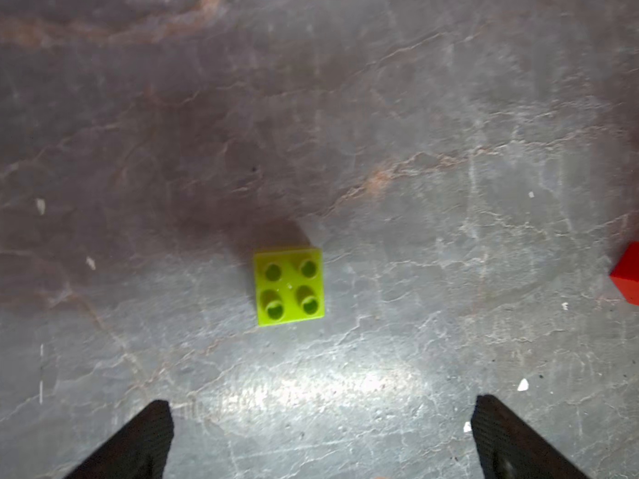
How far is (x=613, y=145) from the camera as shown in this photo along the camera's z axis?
0.693 feet

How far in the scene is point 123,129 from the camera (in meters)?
0.137

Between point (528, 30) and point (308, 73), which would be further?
point (528, 30)

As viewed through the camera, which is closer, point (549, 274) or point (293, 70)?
point (293, 70)

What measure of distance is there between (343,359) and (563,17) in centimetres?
24.0

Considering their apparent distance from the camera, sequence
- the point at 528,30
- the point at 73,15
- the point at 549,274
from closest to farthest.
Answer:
the point at 73,15 → the point at 528,30 → the point at 549,274

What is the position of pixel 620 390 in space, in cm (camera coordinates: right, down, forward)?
(23.4, 11.0, 23.5)

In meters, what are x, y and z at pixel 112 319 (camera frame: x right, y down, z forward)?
(-0.095, 0.034, 0.143)

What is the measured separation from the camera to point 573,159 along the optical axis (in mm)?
203

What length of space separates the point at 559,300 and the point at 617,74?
14.9 cm

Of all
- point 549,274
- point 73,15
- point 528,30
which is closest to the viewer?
point 73,15

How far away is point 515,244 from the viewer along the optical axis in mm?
197

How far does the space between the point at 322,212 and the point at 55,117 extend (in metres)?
0.122

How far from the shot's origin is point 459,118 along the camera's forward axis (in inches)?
7.04

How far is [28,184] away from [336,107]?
0.141m

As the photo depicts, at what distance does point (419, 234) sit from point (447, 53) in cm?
9.7

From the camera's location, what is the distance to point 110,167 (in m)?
0.137

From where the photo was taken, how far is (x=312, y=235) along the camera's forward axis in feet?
0.534

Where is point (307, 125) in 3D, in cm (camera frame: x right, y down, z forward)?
(-0.6, -5.4, 15.7)

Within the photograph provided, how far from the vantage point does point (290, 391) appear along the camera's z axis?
0.167m

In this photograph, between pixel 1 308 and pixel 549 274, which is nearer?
pixel 1 308

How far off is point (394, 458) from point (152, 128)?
0.709 ft

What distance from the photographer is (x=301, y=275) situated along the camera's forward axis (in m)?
0.141
